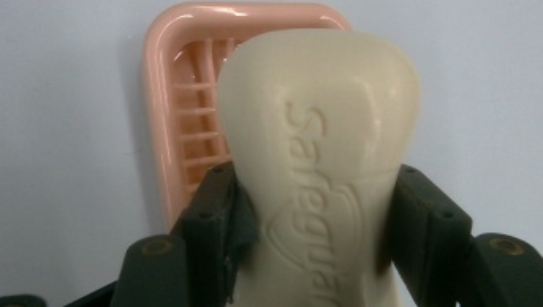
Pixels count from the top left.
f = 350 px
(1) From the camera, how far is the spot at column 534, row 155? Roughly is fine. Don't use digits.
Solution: two hundred thirty-three millimetres
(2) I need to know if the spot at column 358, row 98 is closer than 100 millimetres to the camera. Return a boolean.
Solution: true
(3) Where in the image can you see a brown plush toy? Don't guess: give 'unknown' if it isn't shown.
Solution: unknown
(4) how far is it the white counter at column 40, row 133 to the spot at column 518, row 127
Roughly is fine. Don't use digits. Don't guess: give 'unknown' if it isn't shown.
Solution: two hundred seventy millimetres
